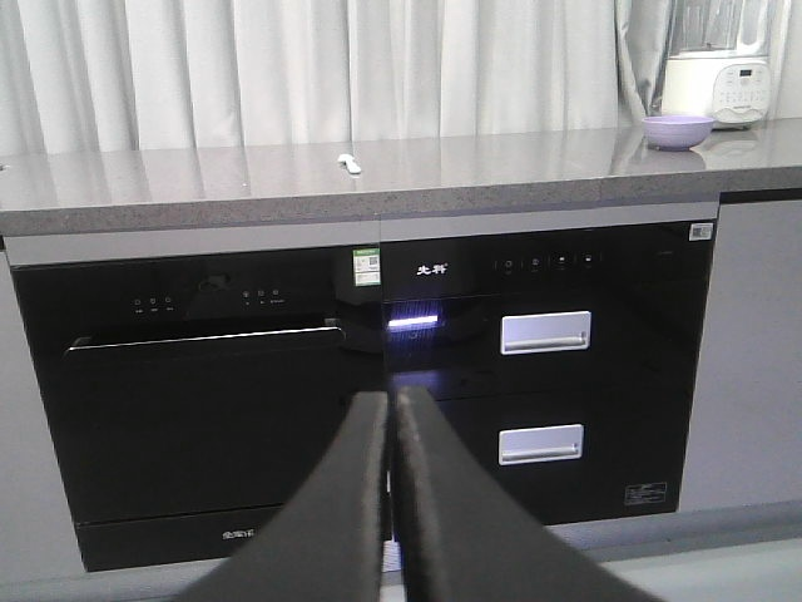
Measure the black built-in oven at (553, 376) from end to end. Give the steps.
True size ~ 57.4 cm
Edge pixels: (391, 387), (695, 367)
Size in the image = sqrt((695 - 391)**2 + (387 - 367)**2) = 305 px
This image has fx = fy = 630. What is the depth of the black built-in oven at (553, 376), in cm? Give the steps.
Distance from the camera = focal length * true size / size in the image = 630 * 57.4 / 305 = 118.6 cm
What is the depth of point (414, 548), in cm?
9.5
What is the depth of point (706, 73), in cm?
144.4
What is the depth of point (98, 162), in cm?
139.9
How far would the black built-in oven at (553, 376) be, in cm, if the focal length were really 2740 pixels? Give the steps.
Distance from the camera = focal length * true size / size in the image = 2740 * 57.4 / 305 = 515.7 cm
